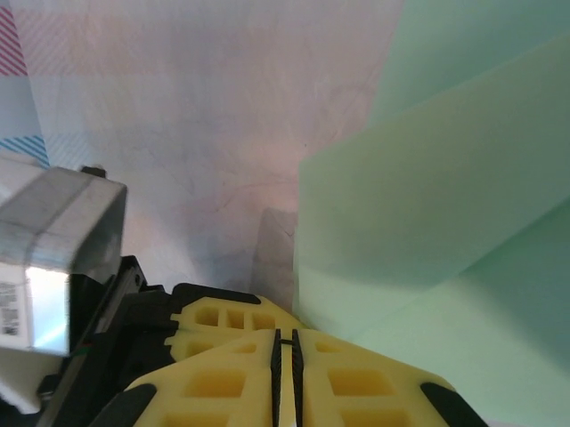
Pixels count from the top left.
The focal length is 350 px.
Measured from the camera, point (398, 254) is eleven centimetres away.
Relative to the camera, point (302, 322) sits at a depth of sixteen centimetres.
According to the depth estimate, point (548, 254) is eight centimetres from the camera.
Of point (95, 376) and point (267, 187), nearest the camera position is point (95, 376).
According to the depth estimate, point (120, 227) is twelve centimetres from the camera.
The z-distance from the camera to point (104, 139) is thirty centimetres.
